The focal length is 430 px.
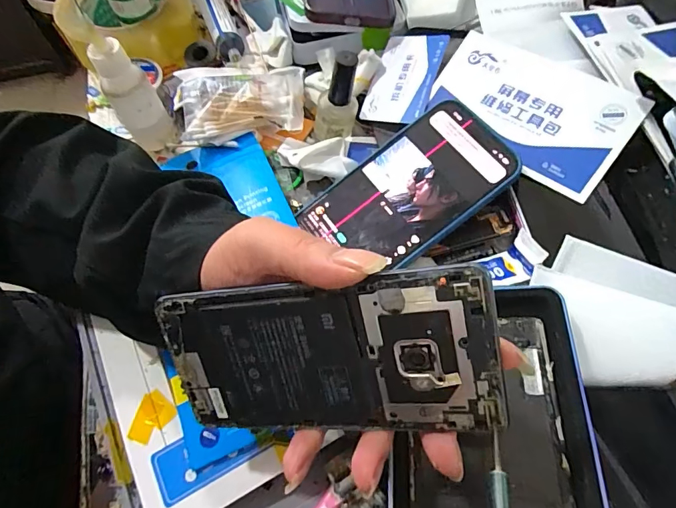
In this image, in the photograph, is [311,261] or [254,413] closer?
[311,261]

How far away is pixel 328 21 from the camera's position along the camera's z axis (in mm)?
361

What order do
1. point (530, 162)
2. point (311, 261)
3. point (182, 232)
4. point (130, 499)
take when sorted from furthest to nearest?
point (530, 162), point (130, 499), point (182, 232), point (311, 261)

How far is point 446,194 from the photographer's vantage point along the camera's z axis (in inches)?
11.78

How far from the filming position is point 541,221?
0.350 m

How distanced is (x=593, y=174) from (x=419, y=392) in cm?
20.1

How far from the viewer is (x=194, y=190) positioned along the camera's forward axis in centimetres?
24.5

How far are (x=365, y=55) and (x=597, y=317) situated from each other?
0.855 feet

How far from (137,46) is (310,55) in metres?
0.157

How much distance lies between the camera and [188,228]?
8.92 inches

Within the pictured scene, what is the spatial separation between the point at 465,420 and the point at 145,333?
182mm

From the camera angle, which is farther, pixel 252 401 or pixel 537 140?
pixel 537 140

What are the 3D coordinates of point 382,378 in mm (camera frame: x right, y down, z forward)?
(19, 54, 189)

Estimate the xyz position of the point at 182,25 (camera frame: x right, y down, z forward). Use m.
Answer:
(-0.148, -0.218, 0.413)

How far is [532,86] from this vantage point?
1.033 feet

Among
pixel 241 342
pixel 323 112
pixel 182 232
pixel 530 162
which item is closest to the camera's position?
pixel 241 342

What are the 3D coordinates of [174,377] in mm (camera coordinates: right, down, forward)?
(-104, 79, 275)

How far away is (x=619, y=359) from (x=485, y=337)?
0.125 meters

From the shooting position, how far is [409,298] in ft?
0.564

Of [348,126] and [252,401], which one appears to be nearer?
[252,401]

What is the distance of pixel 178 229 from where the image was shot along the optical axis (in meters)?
0.228

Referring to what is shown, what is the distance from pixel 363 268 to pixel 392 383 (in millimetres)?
59

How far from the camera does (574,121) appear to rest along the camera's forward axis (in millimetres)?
299
